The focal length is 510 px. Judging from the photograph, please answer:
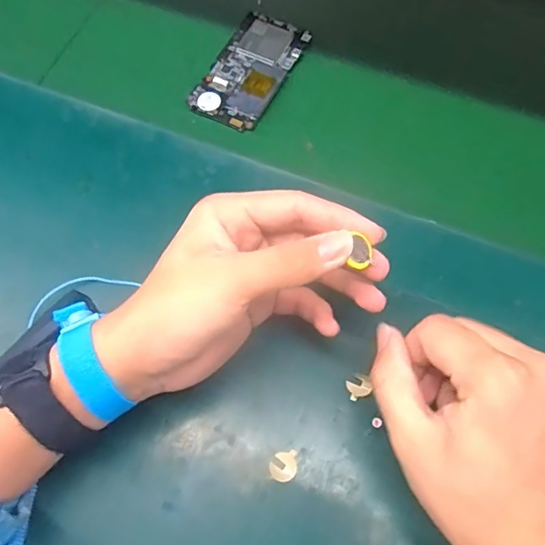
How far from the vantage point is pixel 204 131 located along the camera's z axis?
434 mm

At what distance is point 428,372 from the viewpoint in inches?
11.32

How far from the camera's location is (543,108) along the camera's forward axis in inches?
28.61

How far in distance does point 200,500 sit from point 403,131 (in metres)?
0.33

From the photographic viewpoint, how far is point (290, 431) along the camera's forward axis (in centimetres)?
32.9

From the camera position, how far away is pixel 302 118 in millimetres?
443

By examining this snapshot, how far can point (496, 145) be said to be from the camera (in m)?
0.44

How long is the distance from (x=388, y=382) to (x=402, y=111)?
27.6 cm

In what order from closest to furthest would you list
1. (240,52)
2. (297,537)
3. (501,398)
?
(501,398) → (297,537) → (240,52)

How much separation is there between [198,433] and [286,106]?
282 millimetres

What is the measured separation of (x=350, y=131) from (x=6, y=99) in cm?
29.1

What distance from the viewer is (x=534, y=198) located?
418 mm

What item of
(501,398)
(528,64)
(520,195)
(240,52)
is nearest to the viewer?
(501,398)

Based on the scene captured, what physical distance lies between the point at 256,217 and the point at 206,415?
0.14 m

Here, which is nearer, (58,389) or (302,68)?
(58,389)

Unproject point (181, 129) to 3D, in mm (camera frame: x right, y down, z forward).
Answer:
(-77, -119, 432)

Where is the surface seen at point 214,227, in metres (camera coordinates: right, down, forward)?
(-0.031, -0.024, 0.272)

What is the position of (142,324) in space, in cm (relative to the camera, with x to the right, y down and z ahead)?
(-6.6, 2.6, 25.7)

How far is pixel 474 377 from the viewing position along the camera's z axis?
23.2cm

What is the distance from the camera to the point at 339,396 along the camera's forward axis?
0.34 meters

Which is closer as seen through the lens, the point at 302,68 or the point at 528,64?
the point at 302,68

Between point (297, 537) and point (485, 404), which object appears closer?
point (485, 404)

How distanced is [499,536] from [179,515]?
18.5 cm
